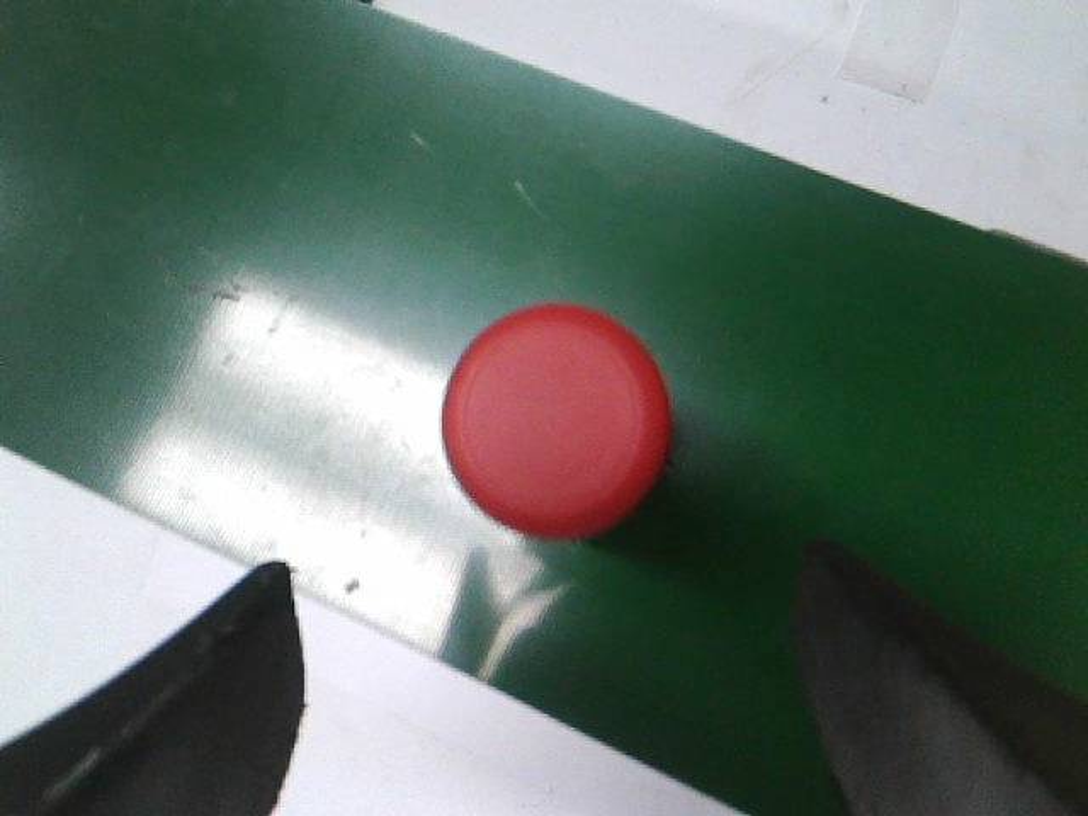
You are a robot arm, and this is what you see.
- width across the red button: 0.04 m
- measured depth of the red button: 0.13 m
